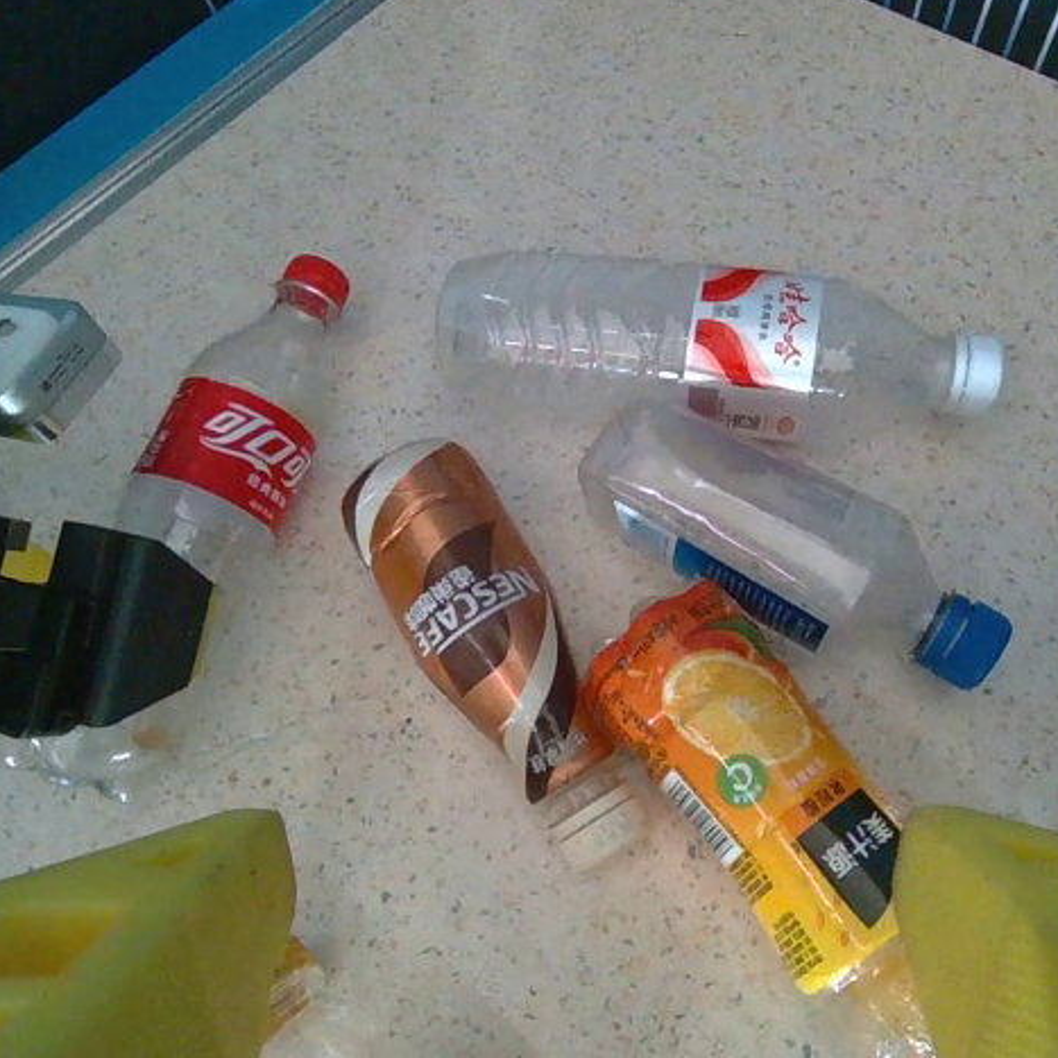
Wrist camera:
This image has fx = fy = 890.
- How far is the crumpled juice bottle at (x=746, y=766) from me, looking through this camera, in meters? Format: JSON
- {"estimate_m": 0.275}
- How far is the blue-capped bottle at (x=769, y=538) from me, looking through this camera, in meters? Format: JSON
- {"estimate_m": 0.317}
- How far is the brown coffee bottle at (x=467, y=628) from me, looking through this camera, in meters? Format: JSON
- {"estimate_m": 0.308}
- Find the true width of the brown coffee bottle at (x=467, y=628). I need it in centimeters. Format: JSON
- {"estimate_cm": 4.8}
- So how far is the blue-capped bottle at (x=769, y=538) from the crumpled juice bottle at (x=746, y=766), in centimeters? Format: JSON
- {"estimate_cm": 8.3}
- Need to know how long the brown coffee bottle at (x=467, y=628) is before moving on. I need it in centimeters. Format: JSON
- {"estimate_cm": 16.2}
